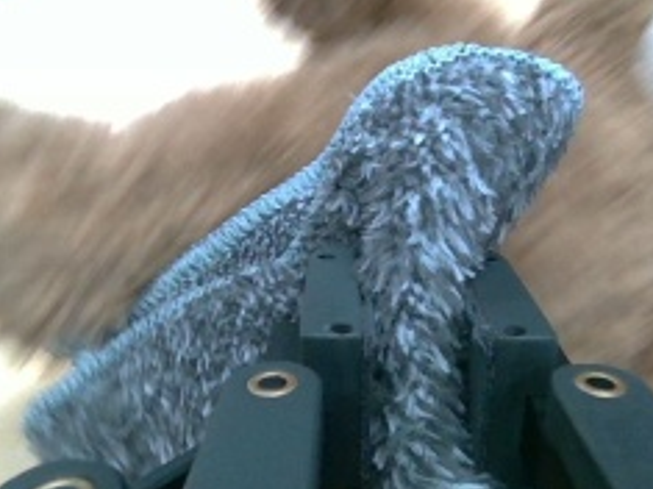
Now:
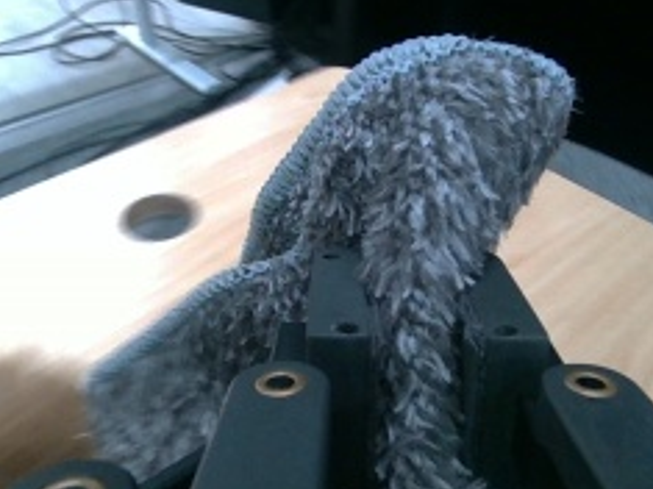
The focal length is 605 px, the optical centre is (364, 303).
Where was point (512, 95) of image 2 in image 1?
moved
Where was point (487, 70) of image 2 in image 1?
moved
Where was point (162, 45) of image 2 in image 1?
out of view
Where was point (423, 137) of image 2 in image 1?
moved
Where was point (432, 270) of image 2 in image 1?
moved
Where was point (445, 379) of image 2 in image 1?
moved
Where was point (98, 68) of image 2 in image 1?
out of view
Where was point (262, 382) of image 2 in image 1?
on the gripper
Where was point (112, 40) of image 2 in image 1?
out of view
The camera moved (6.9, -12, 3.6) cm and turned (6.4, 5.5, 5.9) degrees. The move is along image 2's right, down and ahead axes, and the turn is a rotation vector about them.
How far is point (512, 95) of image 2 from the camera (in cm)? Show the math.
Same point in image 1: it moved, so can't triangulate
Depth by eye ≈ 11.1 cm
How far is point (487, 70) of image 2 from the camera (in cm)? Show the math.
Same point in image 1: it moved, so can't triangulate
Depth by eye ≈ 11.3 cm
